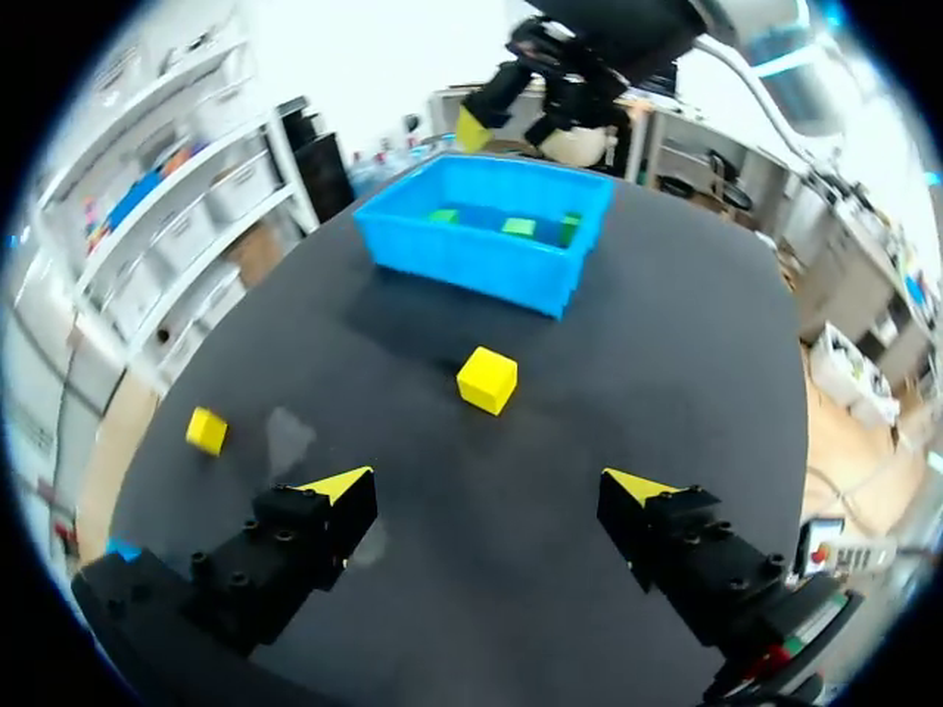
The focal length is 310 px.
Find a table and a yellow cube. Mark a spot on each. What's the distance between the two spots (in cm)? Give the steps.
Table: at (486, 604), depth: about 14.6 cm
Yellow cube: at (486, 380), depth: about 20.2 cm
Offset across the image: about 13.6 cm
Depth offset = 20.2 - 14.6 = 5.6 cm
Distance = sqrt(offset across the image^2 + depth offset^2) = sqrt(13.6^2 + 5.6^2) = 14.7 cm
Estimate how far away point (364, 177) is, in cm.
144.7
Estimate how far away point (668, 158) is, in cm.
153.2
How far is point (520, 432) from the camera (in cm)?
21.2
